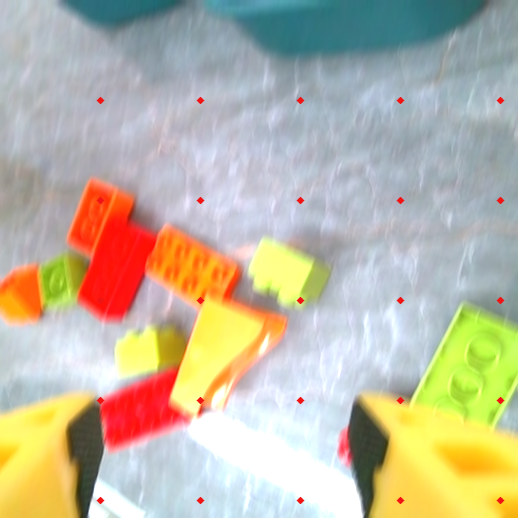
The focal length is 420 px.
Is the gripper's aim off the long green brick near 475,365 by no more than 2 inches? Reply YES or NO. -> NO
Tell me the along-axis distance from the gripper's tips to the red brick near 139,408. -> About 4.8 inches, forward only.
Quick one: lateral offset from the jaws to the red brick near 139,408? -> Roughly 2.0 inches to the left for the red brick near 139,408.
